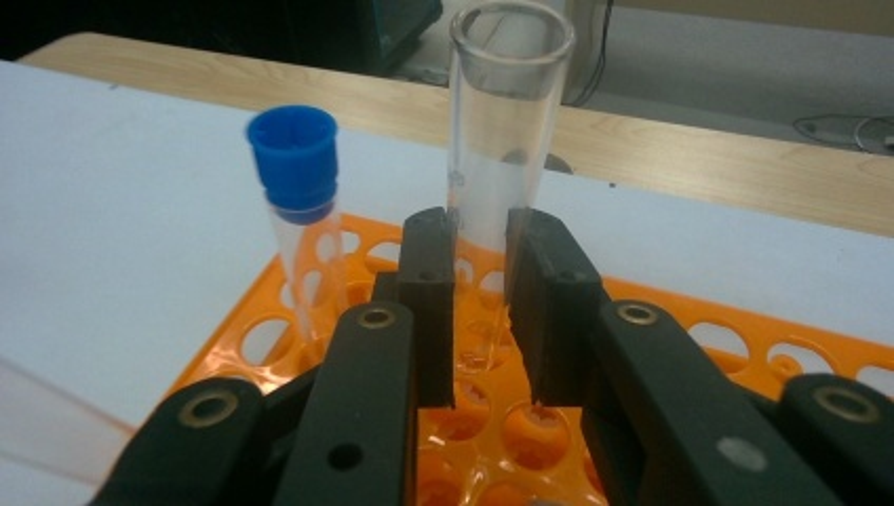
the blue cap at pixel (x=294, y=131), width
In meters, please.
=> 0.014 meters
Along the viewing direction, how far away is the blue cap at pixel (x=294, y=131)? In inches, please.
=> 3.4 inches
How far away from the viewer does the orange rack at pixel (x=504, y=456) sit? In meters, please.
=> 0.123 meters
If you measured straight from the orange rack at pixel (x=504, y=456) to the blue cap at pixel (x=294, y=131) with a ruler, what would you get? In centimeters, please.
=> 9.6 centimeters
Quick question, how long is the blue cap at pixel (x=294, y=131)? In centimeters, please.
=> 2.0 centimeters
